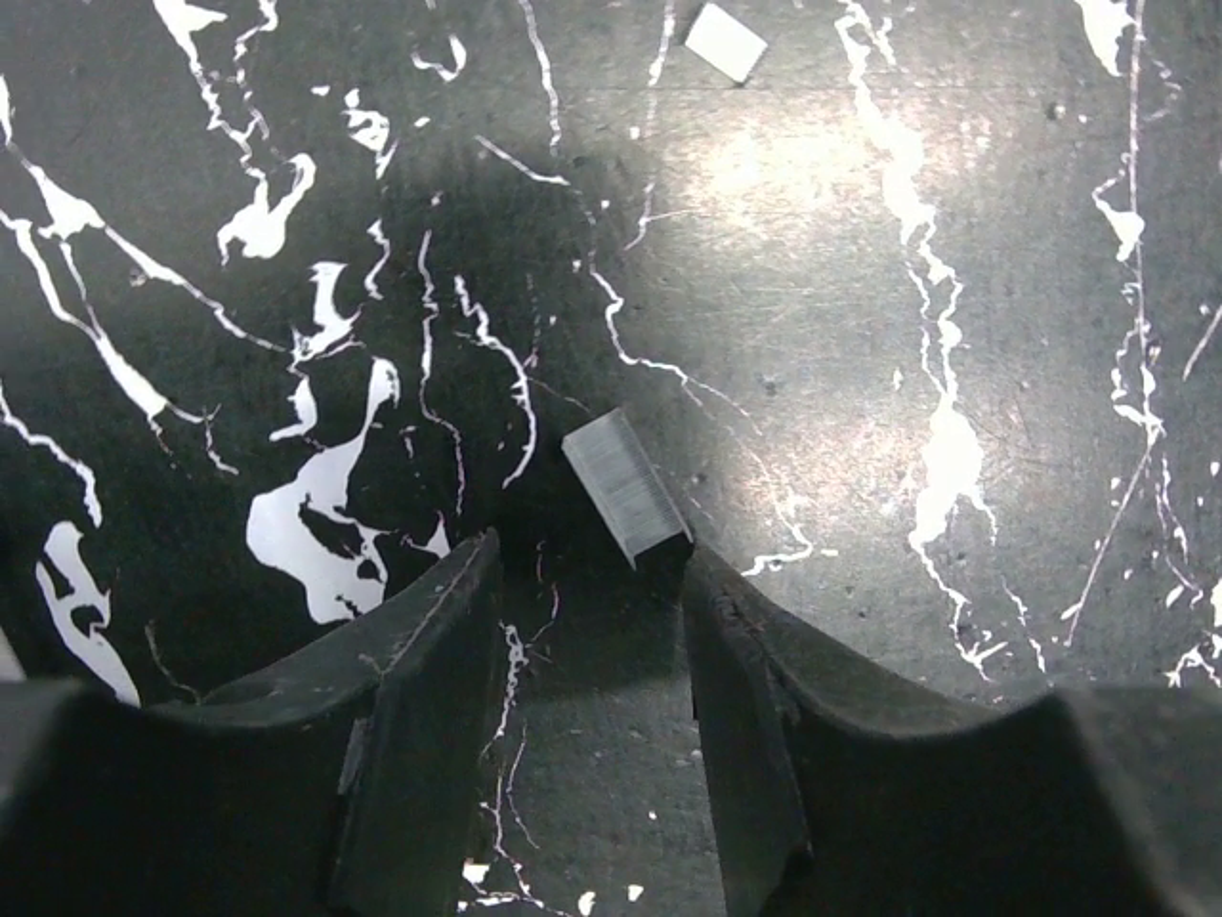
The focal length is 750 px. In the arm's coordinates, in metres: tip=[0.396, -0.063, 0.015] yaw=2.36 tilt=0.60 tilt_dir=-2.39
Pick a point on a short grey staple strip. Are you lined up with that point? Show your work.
Short grey staple strip: at (629, 488)
Where the gripper would land if lowered vertically: (587, 554)
Offset right in the picture: about 0.008 m
Offset up in the picture: about 0.013 m
Picture right, in the arm's axes = (cos(yaw), sin(yaw)) = (cos(2.36), sin(2.36)) = (-0.710, 0.704)
Picture up, in the arm's axes = (-sin(yaw), cos(yaw)) = (-0.704, -0.710)
Move = offset right * picture right + offset up * picture up = 0.008 * (-0.710, 0.704) + 0.013 * (-0.704, -0.710) = (-0.015, -0.004) m
New position = tip + move = (0.396, -0.063) + (-0.015, -0.004) = (0.381, -0.067) m
Distance to move = sqrt((-0.015)^2 + (-0.004)^2) = 0.016 m
Lined up (within 0.02 m)? 0.016 < 0.02, so yes
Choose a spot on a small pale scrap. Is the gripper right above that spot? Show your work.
Small pale scrap: at (726, 42)
Where the gripper would land if lowered vertically: (587, 554)
Offset right in the picture: about 0.024 m
Offset up in the picture: about 0.093 m
Picture right, in the arm's axes = (cos(yaw), sin(yaw)) = (cos(2.36), sin(2.36)) = (-0.710, 0.704)
Picture up, in the arm's axes = (-sin(yaw), cos(yaw)) = (-0.704, -0.710)
Move = offset right * picture right + offset up * picture up = 0.024 * (-0.710, 0.704) + 0.093 * (-0.704, -0.710) = (-0.083, -0.049) m
New position = tip + move = (0.396, -0.063) + (-0.083, -0.049) = (0.313, -0.112) m
Distance to move = sqrt((-0.083)^2 + (-0.049)^2) = 0.096 m
Lined up (within 0.02 m)? 0.096 >= 0.02, so no
